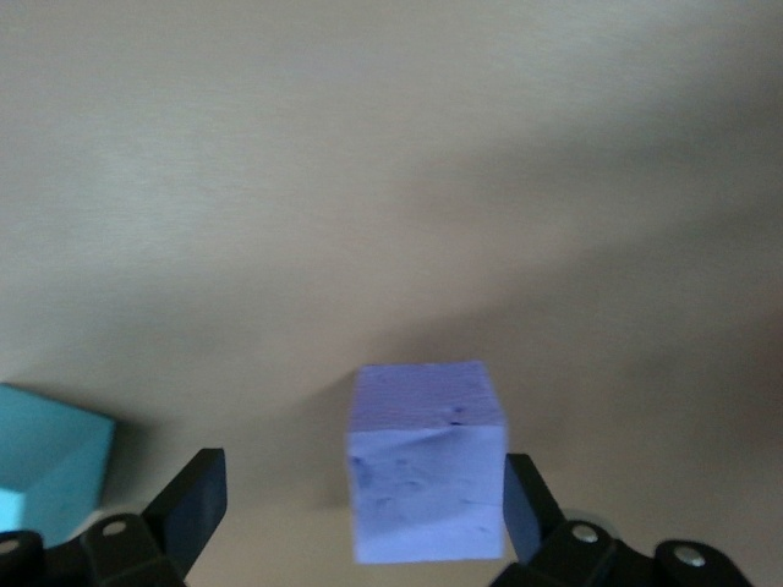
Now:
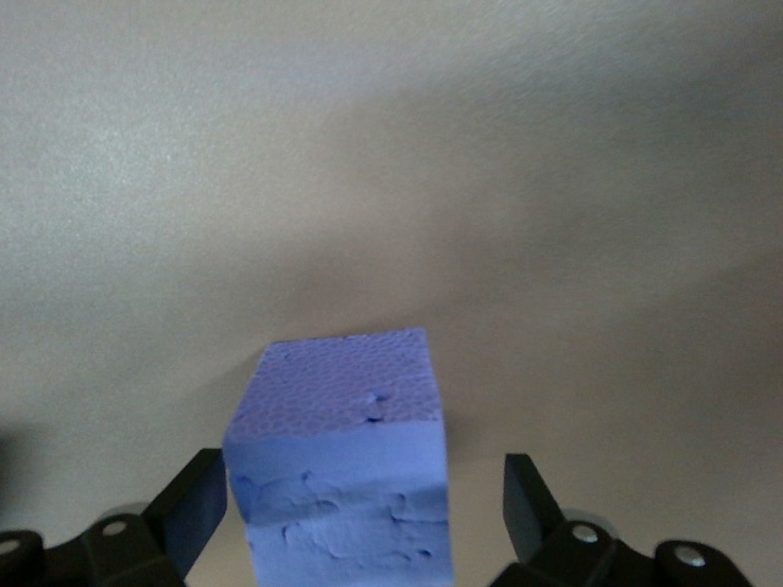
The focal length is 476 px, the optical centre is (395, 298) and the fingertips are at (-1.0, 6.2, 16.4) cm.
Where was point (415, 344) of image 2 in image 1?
[476, 373]
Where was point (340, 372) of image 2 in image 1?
[424, 389]
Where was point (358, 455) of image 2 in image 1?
[442, 448]
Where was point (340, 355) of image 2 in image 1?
[421, 377]
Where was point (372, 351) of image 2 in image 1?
[444, 376]
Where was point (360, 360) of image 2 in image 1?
[436, 382]
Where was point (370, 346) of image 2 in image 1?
[442, 372]
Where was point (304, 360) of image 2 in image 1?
[393, 379]
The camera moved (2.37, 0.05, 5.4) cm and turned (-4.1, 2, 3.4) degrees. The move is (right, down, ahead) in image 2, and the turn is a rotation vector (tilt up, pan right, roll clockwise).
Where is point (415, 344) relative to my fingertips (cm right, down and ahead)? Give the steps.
In image 1: (476, 373)
Lens distortion: small
Without the rotation = (476, 373) rotated by (4.1, -2, -3.4) degrees = (462, 334)
Shift in x = 462 - 415 = 47 px
Pixels from centre = 462 - 395 = 67 px
Depth = (focal length × move right - pixels from centre × move ahead) / shift = (476 × 2.37 - 67 × 5.4) / 47 = (1128.12 - 361.8) / 47 = 766.32 / 47 = 16.3 cm
Right of the camera = (x - centre x) × depth / focal length = (415 - 395) × 16.3 / 476 = 0.7 cm
Down from the camera = (y - centre y) × depth / focal length = (344 - 298) × 16.3 / 476 = 1.6 cm
Offset = (right, down, depth) - fingertips = (0.7, 1.6, 16.3) - (-1.0, 6.2, 16.4) = (1.7, -4.6, -0.1) cm
Would closing now pinch that exact spot? no
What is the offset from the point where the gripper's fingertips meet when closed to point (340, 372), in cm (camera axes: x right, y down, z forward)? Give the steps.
In image 1: (424, 389)
Lens distortion: small
Without the rotation = (424, 389) rotated by (4.1, -2, -3.4) degrees = (411, 353)
Shift in x = 411 - 340 = 71 px
Pixels from centre = 411 - 395 = 16 px
Depth = (focal length × move right - pixels from centre × move ahead) / shift = (476 × 2.37 - 16 × 5.4) / 71 = (1128.12 - 86.4) / 71 = 1041.72 / 71 = 14.7 cm
Right of the camera = (x - centre x) × depth / focal length = (340 - 395) × 14.7 / 476 = -1.7 cm
Down from the camera = (y - centre y) × depth / focal length = (372 - 298) × 14.7 / 476 = 2.3 cm
Offset = (right, down, depth) - fingertips = (-1.7, 2.3, 14.7) - (-1.0, 6.2, 16.4) = (-0.7, -3.9, -1.7) cm
Would closing now pinch that exact spot? no
